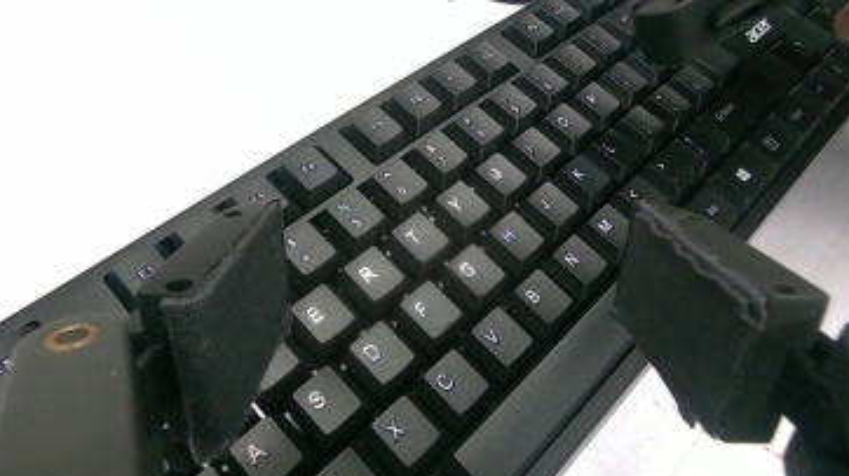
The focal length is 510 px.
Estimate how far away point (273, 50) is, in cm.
21.5
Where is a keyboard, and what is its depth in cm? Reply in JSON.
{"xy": [458, 362], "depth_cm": 13.9}
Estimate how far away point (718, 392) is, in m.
0.078
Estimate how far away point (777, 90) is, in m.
0.211
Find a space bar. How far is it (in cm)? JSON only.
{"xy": [500, 451], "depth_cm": 13.1}
